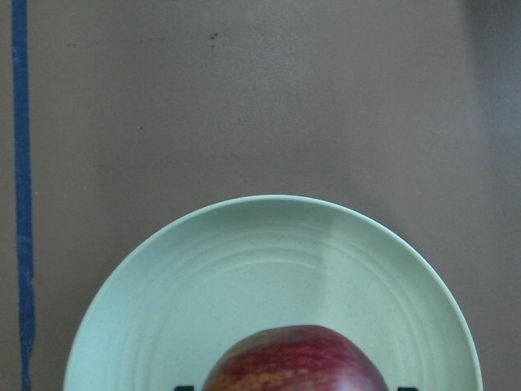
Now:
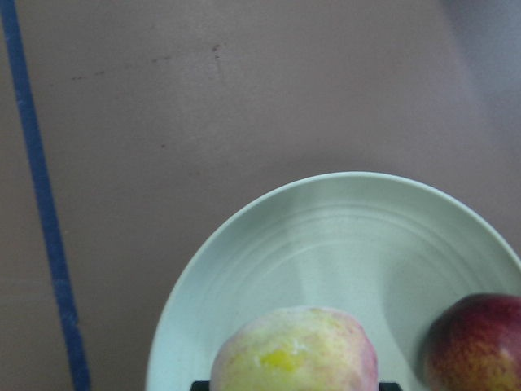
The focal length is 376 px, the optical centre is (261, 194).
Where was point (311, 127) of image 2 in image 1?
[292, 136]
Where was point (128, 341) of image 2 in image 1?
[73, 306]
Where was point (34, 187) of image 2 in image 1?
[15, 145]
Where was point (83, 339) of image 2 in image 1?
[34, 294]
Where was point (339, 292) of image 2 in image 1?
[279, 307]
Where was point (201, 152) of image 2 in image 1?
[176, 141]
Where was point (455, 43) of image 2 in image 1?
[472, 73]
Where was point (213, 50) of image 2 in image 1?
[210, 38]
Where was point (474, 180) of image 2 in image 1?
[452, 225]
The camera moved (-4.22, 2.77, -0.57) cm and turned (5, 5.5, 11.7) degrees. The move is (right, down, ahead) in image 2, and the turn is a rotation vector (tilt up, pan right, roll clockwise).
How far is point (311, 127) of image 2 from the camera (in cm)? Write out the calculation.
Match in image 1: (292, 136)
Lens distortion: small
Without the rotation = (292, 136) rotated by (-5, -5.5, -11.7) degrees = (247, 168)
Shift in x = 247 - 311 = -64 px
Pixels from centre = 247 - 261 = -14 px
Depth = (focal length * move right - pixels from centre * move ahead) / shift = (376 * (-4.22) - (-14) * (-0.57)) / (-64) = (-1586.72 - 7.98) / (-64) = -1594.7 / (-64) = 24.9 cm
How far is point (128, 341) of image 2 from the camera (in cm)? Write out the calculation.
Match in image 1: (73, 306)
Lens distortion: small
Without the rotation = (73, 306) rotated by (-5, -5.5, -11.7) degrees = (51, 393)
Shift in x = 51 - 128 = -77 px
Pixels from centre = 51 - 261 = -210 px
Depth = (focal length * move right - pixels from centre * move ahead) / shift = (376 * (-4.22) - (-210) * (-0.57)) / (-77) = (-1586.72 - 119.7) / (-77) = -1706.42 / (-77) = 22.2 cm
